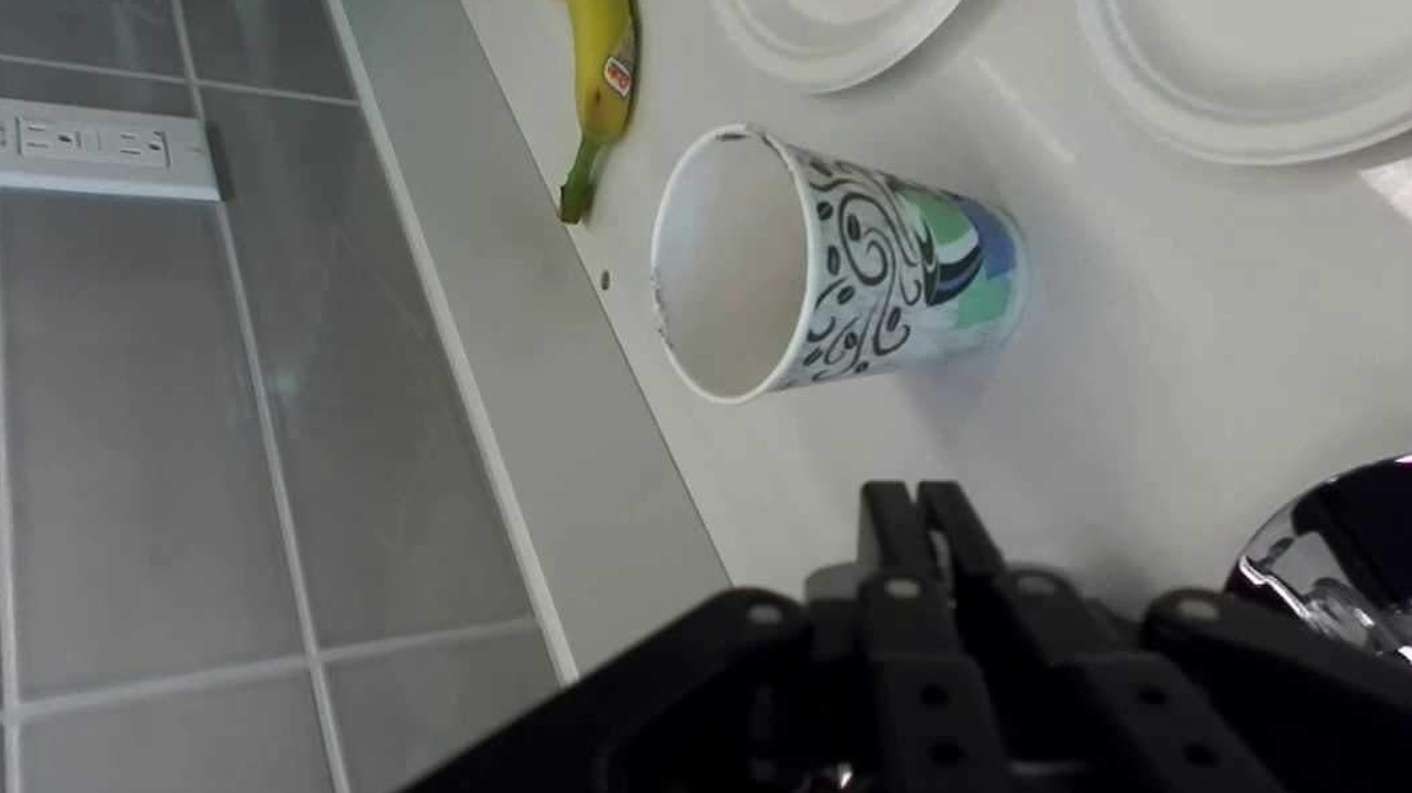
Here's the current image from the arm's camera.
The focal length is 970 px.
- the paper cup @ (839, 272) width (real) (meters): 0.071
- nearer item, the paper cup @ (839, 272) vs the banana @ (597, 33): paper cup
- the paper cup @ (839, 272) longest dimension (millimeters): 122
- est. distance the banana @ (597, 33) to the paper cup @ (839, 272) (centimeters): 33.1
